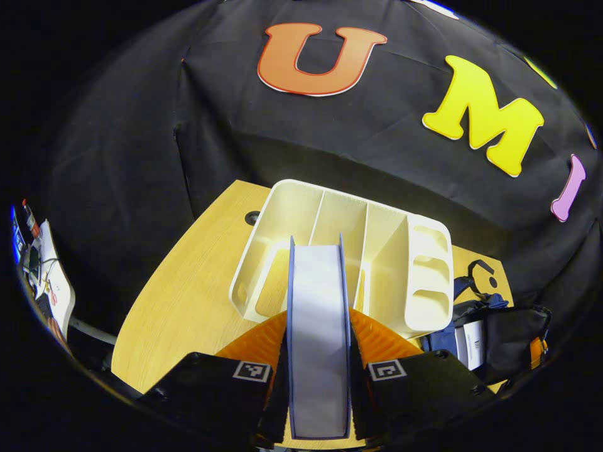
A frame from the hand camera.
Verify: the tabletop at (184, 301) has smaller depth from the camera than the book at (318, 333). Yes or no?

no

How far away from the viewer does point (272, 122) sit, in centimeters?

roughly 44.6 centimeters

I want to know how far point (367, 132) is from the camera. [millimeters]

roughly 412 millimeters

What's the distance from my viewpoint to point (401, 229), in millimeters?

roughly 332 millimeters

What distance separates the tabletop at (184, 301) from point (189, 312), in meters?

roughly 0.028 meters

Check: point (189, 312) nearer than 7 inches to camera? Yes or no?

no

